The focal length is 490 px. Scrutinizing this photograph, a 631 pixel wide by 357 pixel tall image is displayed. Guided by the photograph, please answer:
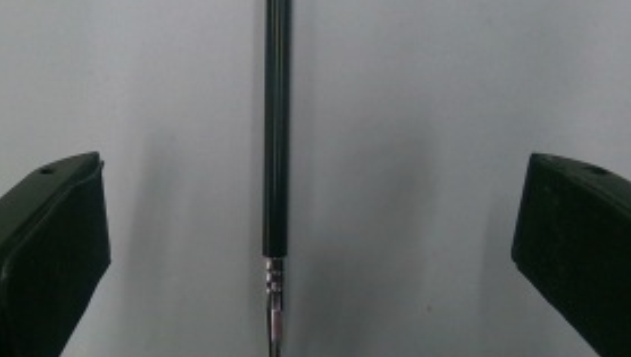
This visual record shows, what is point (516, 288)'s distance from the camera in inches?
5.01

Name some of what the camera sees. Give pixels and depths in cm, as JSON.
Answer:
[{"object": "rod", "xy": [274, 80], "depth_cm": 11.5}]

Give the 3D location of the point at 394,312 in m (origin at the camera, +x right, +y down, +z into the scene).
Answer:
(0.019, 0.034, 0.126)

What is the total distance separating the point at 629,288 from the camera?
0.077 metres

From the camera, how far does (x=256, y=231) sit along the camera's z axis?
4.78 inches

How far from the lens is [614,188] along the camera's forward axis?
0.083 meters

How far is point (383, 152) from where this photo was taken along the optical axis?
12.1 cm

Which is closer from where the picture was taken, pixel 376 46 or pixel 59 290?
pixel 59 290

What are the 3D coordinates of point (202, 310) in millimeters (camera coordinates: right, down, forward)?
(-29, 34, 123)

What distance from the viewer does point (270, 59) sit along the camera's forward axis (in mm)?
115

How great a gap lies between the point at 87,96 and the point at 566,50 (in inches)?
4.53

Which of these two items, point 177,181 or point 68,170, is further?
point 177,181

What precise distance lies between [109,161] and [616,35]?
124mm

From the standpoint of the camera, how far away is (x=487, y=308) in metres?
0.127

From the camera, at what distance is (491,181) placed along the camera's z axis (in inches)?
4.87

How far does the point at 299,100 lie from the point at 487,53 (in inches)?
1.79

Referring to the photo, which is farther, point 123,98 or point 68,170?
point 123,98
